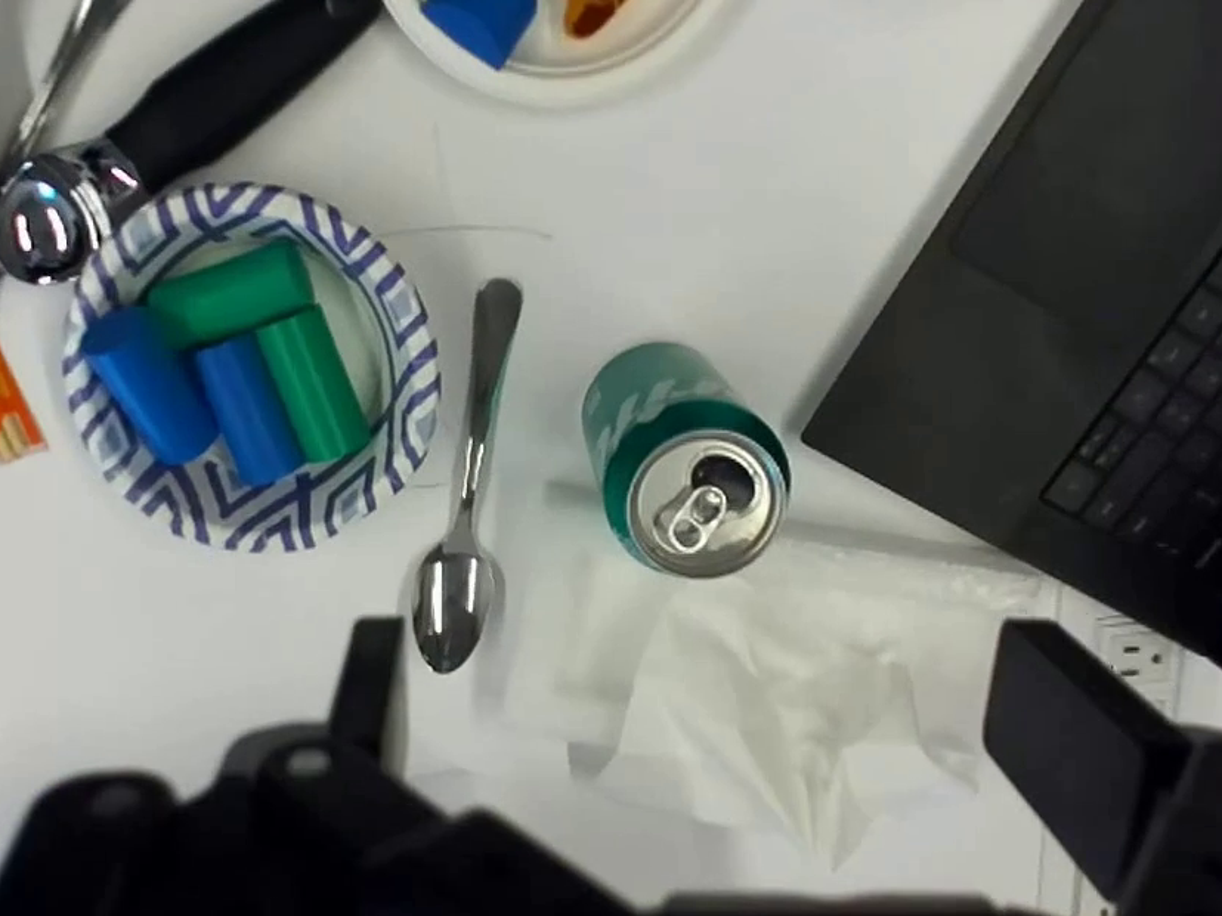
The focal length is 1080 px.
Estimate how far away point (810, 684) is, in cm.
52.4
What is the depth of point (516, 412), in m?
0.480
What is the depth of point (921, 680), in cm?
52.9
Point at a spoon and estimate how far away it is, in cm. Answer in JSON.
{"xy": [460, 578], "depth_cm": 49.7}
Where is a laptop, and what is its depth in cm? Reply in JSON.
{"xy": [1129, 386], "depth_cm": 47.1}
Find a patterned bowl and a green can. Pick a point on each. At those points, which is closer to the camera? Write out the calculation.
Patterned bowl: pixel (191, 497), depth ≈ 45.8 cm
Green can: pixel (690, 460), depth ≈ 35.4 cm
Depths: 35.4 < 45.8
Answer: green can
